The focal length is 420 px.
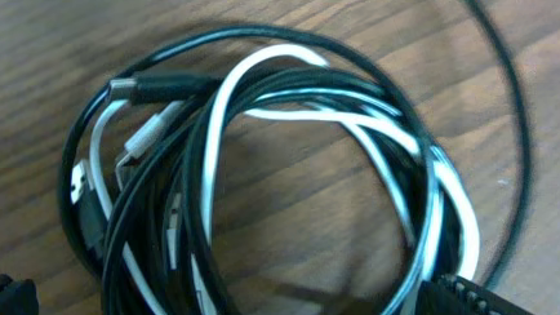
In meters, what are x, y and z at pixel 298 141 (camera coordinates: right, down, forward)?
(0.007, -0.006, 0.167)

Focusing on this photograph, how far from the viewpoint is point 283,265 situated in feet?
0.50

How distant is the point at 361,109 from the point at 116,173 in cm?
8.9

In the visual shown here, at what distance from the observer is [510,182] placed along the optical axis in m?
0.18

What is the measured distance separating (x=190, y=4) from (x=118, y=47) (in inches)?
1.40

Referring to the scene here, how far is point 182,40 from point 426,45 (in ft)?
0.35

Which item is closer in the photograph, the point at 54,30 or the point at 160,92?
the point at 160,92

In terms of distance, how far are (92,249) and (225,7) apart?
11.1cm

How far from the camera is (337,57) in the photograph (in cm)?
17.9

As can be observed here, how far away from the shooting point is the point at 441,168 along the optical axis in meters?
0.14

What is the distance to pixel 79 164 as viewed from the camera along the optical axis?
141 mm

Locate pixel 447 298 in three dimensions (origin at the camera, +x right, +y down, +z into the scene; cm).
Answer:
(3.3, 2.8, 8.7)

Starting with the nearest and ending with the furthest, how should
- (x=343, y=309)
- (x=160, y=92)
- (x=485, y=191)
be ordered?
(x=160, y=92), (x=343, y=309), (x=485, y=191)

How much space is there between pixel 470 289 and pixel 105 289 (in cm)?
9.7

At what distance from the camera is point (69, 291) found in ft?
0.44

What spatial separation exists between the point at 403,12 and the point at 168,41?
10.5 cm

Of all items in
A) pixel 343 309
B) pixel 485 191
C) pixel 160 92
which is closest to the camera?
pixel 160 92

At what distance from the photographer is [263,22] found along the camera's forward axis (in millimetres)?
177

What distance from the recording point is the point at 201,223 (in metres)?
0.10

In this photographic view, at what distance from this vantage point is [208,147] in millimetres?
106

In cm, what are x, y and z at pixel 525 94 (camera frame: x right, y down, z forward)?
(10.6, -2.7, 19.5)

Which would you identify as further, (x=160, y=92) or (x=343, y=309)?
(x=343, y=309)

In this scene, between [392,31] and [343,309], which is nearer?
[343,309]
